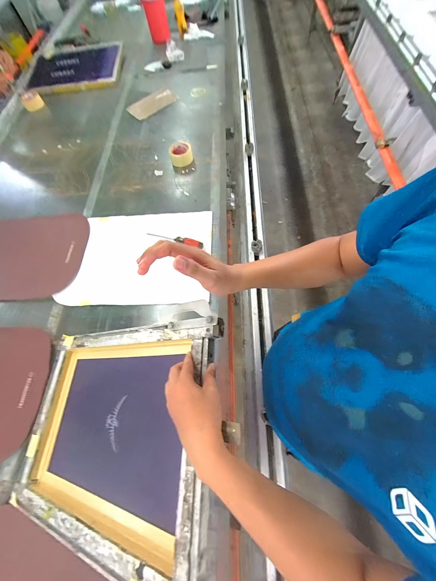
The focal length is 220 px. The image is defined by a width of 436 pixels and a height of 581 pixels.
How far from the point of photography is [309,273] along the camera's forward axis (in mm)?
390

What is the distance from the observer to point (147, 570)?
308 mm

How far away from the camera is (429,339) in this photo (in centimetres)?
17.8

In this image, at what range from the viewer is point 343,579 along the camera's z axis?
0.225m

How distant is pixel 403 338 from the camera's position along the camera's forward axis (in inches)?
7.68

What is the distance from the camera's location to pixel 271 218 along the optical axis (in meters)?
1.724

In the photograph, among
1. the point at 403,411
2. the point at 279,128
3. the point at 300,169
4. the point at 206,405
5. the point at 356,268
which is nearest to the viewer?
the point at 403,411

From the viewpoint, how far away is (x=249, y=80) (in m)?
1.083

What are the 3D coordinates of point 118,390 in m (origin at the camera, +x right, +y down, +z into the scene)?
(-0.266, 0.268, 0.576)

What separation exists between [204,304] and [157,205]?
656mm

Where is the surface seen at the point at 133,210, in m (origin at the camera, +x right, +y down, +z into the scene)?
(-0.346, -0.327, 0.884)

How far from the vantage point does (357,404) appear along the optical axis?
0.223m

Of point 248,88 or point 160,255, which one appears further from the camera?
point 248,88

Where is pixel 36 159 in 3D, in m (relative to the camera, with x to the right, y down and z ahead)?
(-0.856, -0.618, 1.015)

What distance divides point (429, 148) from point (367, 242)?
4.249ft

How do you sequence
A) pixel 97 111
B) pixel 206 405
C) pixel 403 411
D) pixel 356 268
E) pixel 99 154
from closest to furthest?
pixel 403 411 < pixel 206 405 < pixel 356 268 < pixel 99 154 < pixel 97 111

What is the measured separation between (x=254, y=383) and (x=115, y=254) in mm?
653

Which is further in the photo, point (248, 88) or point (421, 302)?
point (248, 88)

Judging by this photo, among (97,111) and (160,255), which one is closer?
(160,255)

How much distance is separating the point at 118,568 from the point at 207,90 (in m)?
1.603

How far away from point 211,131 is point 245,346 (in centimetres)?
100.2

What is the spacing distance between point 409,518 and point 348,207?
6.277 feet

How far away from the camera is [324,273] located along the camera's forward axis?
0.394 meters
